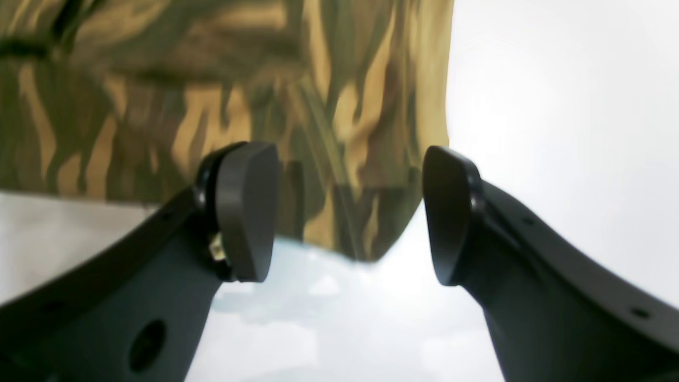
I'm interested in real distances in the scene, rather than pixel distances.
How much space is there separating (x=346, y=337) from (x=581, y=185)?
0.16 m

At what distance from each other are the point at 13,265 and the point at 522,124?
0.984ft

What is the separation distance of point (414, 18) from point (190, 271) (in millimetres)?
142

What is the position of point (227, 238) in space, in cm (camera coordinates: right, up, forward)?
(-2.9, -1.2, 8.4)

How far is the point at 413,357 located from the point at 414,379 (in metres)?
0.02

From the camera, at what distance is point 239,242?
85 millimetres

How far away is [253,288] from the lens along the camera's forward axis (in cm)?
18.7

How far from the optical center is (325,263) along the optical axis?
181 mm

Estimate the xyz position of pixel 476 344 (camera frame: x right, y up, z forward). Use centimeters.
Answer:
(8.2, -9.2, 18.8)

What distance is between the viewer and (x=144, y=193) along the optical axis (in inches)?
6.81

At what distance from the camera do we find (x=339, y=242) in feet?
0.58

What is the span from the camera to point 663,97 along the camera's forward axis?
160mm

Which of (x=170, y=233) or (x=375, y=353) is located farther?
(x=375, y=353)

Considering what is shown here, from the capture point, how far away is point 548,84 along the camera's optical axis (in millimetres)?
161

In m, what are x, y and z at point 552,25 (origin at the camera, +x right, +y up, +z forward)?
(0.106, 0.082, 0.156)

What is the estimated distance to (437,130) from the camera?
162mm

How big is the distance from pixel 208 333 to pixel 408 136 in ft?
0.54

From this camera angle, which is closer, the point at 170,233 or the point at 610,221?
the point at 170,233

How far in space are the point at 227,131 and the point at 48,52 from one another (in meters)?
0.09

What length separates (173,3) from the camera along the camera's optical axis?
0.489 ft
